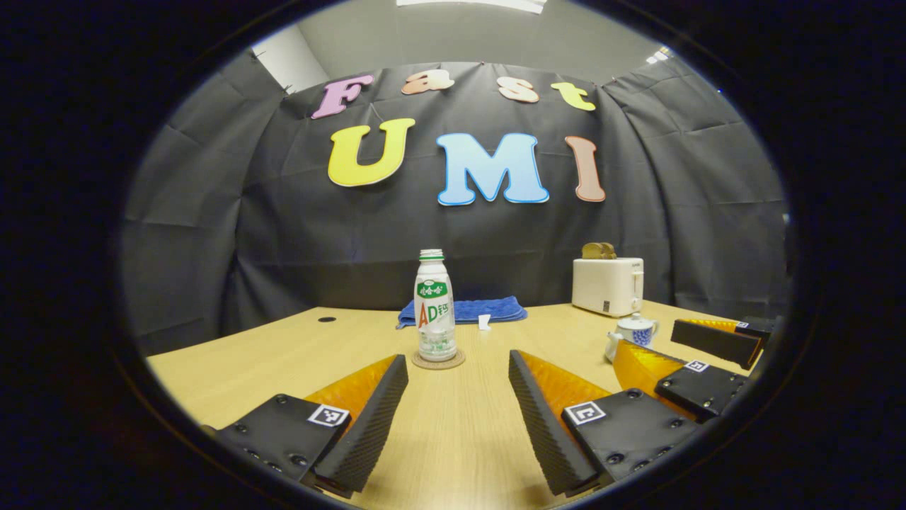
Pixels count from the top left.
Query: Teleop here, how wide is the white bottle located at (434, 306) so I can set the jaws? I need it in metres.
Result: Approximately 0.063 m.
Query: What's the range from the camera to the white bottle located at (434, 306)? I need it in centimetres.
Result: Approximately 34.5 cm.
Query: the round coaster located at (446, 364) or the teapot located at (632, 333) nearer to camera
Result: The teapot.
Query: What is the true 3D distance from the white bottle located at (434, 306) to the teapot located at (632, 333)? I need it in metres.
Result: Approximately 0.310 m.
